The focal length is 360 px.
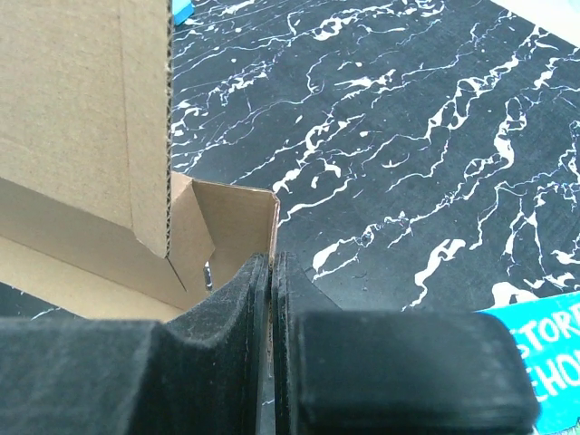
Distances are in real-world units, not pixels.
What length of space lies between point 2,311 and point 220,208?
20.4 centimetres

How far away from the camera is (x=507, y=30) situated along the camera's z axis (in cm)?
38.2

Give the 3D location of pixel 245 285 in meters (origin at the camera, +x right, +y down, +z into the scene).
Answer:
(-0.013, 0.019, 0.104)

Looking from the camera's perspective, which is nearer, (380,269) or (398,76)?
(380,269)

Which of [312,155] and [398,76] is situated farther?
[398,76]

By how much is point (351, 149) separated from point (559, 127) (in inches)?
7.59

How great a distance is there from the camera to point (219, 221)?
0.155m

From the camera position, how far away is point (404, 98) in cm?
33.5

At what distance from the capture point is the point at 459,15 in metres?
0.394

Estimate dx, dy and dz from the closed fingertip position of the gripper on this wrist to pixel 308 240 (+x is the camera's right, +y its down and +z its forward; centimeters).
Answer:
(2.1, -0.2, 11.7)

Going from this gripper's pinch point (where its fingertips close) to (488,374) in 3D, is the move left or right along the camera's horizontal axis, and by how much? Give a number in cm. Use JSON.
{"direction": "right", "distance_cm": 2.5}

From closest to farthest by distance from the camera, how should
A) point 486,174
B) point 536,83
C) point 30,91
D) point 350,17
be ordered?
point 30,91
point 486,174
point 536,83
point 350,17

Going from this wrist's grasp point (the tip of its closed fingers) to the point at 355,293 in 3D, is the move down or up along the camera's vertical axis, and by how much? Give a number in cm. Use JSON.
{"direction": "down", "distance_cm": 3.4}

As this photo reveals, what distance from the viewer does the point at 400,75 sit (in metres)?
0.349

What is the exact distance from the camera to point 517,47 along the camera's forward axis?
36.9 centimetres

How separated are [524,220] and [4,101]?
320 mm

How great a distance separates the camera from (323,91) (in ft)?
1.110

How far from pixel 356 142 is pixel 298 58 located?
0.393ft

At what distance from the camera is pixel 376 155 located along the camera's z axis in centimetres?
30.3

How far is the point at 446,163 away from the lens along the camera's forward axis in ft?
0.982

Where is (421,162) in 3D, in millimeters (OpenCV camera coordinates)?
(111, -49, 300)

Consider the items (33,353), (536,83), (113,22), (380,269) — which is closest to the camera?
(33,353)

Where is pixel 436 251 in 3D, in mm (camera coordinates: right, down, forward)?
(108, 23, 262)

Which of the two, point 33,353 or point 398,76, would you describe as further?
point 398,76

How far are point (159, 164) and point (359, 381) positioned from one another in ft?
0.265

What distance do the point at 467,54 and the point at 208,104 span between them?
26.7cm

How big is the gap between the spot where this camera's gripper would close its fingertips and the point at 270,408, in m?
0.118
